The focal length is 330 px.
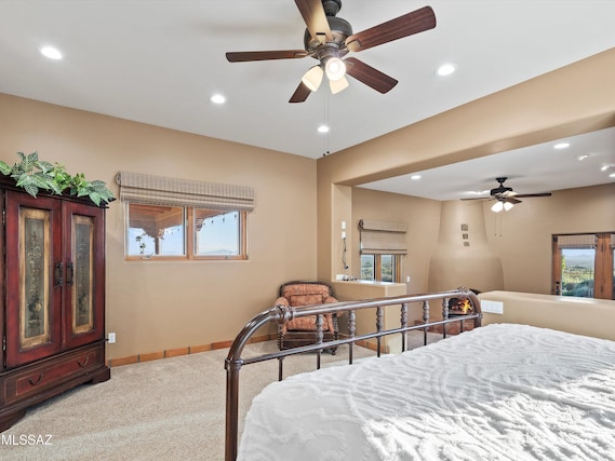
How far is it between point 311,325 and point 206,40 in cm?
333

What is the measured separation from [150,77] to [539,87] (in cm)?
342

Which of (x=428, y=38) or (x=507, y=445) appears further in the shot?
(x=428, y=38)

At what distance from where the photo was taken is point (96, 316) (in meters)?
3.32

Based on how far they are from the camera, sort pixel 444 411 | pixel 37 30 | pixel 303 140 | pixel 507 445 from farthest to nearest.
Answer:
pixel 303 140
pixel 37 30
pixel 444 411
pixel 507 445

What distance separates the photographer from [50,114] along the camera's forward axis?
352 centimetres

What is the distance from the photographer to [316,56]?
2.16 m

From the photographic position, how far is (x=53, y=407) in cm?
281

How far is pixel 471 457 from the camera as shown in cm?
84

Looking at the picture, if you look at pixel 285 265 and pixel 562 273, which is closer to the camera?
pixel 285 265

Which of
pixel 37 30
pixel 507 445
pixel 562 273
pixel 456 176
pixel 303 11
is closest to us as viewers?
pixel 507 445

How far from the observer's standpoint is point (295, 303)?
487 centimetres

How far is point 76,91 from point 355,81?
2711 mm

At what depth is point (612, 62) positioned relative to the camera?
8.29 ft

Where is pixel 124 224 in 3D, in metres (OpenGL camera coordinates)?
(-2.18, 0.08, -3.94)

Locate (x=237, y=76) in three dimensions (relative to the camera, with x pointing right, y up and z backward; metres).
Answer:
(-0.63, 1.37, -2.95)

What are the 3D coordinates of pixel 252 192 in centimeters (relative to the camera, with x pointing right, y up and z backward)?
(-81, 55, -484)

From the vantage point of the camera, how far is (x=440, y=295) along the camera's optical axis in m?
2.33

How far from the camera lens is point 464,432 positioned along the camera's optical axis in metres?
0.95

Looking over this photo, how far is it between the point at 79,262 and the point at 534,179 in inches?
270

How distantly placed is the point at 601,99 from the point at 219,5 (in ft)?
9.42

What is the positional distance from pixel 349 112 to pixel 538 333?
2724 millimetres

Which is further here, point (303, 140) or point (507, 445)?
point (303, 140)
